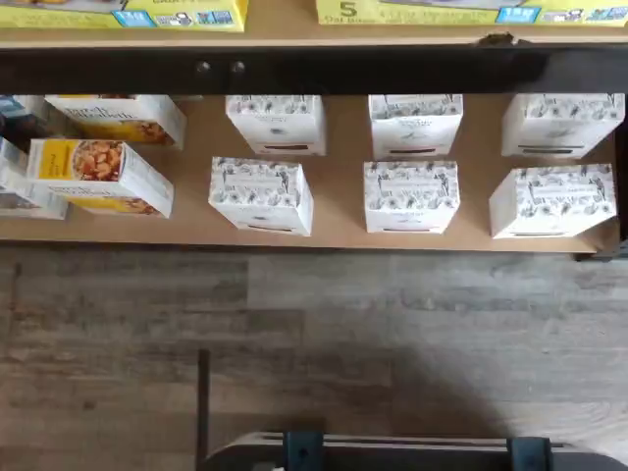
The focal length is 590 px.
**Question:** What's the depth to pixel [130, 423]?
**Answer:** around 100.6 cm

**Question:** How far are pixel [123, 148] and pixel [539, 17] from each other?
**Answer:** around 62.7 cm

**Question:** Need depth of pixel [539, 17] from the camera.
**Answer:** around 29.1 cm

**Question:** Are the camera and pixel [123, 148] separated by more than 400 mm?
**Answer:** yes

